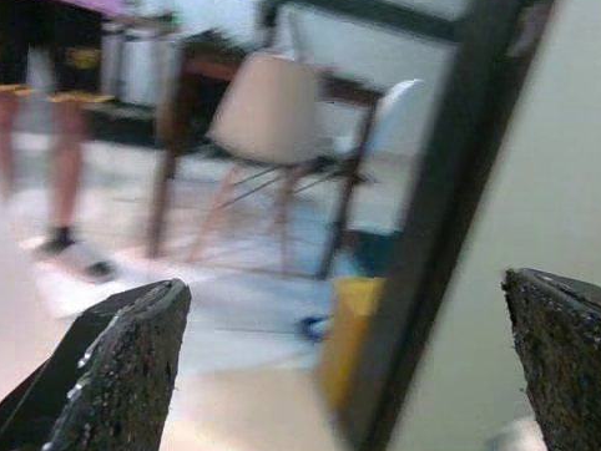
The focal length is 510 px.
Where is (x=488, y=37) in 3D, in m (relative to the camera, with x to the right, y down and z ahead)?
(0.325, -0.325, 0.890)

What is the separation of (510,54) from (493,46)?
0.109ft

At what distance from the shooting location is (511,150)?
2.692 feet

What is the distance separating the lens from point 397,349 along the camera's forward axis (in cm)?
101.8

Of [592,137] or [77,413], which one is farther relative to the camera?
[592,137]

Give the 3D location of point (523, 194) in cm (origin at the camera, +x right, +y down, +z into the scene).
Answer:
(36.5, -5.0, 83.6)

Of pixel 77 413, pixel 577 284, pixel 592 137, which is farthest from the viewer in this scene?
pixel 592 137

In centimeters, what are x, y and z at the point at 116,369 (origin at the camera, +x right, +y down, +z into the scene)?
(-2.5, 2.0, 6.9)

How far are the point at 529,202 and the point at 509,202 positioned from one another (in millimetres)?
35

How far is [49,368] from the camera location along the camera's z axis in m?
0.07

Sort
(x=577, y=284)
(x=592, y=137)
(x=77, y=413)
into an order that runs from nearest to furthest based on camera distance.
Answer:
(x=77, y=413) < (x=577, y=284) < (x=592, y=137)

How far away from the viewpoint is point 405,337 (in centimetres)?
100.4

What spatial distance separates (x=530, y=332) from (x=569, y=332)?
0.01 meters

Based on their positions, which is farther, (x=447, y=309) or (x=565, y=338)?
(x=447, y=309)

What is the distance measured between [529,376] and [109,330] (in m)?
0.08

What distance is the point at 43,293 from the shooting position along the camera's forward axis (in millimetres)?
415

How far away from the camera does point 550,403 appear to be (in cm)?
8.6

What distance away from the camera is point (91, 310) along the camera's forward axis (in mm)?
81

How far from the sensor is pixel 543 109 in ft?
2.64

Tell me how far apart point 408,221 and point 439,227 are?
4.64 inches

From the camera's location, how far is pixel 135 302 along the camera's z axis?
0.09 m

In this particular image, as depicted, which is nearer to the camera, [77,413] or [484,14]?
[77,413]

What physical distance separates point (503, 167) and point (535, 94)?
12.2cm
